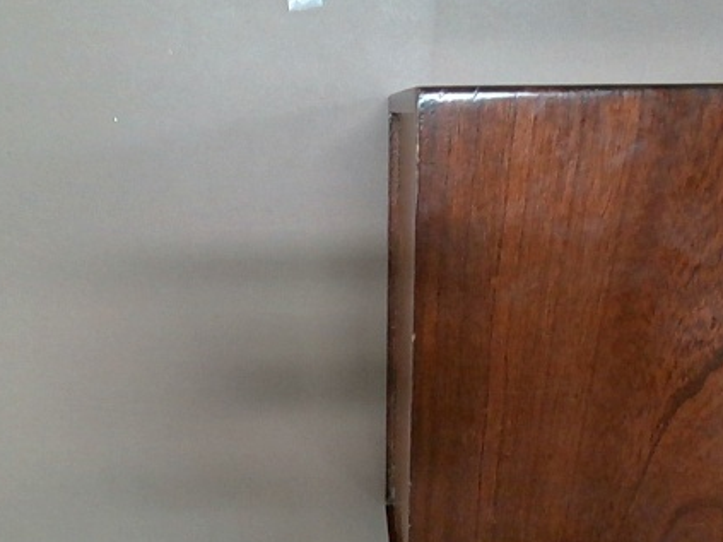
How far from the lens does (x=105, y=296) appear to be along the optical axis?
1.693 ft

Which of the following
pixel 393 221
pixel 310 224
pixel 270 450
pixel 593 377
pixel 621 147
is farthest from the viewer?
pixel 270 450

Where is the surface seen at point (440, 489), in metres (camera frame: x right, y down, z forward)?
(0.040, 0.111, 0.332)

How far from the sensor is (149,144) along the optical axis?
49.0 centimetres

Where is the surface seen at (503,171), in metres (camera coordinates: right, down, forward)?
(0.061, -0.043, 0.297)

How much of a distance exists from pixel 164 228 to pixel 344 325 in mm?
159

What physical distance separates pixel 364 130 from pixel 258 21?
0.347 ft

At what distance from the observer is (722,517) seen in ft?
1.122

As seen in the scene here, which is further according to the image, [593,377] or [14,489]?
[14,489]

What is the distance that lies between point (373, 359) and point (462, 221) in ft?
0.835

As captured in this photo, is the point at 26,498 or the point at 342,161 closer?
the point at 342,161

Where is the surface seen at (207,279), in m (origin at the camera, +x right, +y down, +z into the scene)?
(-0.121, 0.007, 0.516)

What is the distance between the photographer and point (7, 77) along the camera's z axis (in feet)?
1.563

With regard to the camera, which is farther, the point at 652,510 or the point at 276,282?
the point at 276,282

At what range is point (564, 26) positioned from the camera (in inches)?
18.99

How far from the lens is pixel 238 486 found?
55.9 centimetres

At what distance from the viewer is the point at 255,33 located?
0.476 m

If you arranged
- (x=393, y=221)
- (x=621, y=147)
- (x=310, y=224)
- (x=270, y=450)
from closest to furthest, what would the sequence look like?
(x=621, y=147) → (x=393, y=221) → (x=310, y=224) → (x=270, y=450)

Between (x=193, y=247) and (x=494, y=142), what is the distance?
28.8 centimetres

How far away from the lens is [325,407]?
0.544 meters

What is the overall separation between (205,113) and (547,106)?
278 millimetres

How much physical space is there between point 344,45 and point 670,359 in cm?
30.2

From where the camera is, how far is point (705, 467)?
335 millimetres
